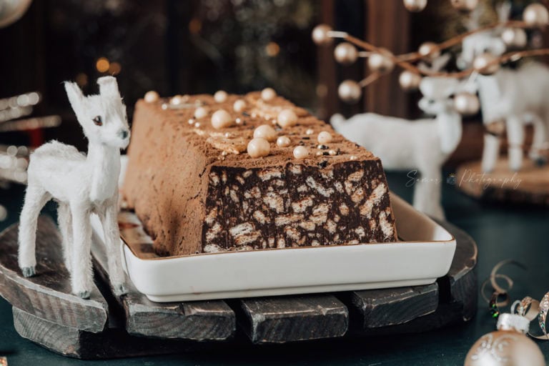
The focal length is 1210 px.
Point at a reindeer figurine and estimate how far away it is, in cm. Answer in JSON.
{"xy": [81, 188], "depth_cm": 65.8}
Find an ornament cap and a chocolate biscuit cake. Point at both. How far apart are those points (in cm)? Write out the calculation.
Ornament cap: pixel (513, 323), depth ≈ 62.1 cm
Chocolate biscuit cake: pixel (249, 177), depth ≈ 66.6 cm
Gap in the image plane ≈ 15.6 cm
Depth gap = 66.6 − 62.1 = 4.5 cm
Total distance = √(gap in the image plane² + depth gap²) = √(15.6² + 4.5²) = 16.2 cm
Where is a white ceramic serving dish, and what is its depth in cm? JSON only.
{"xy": [295, 266], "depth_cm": 65.8}
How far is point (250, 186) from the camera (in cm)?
66.7
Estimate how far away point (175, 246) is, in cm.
70.7
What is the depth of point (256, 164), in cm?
67.1
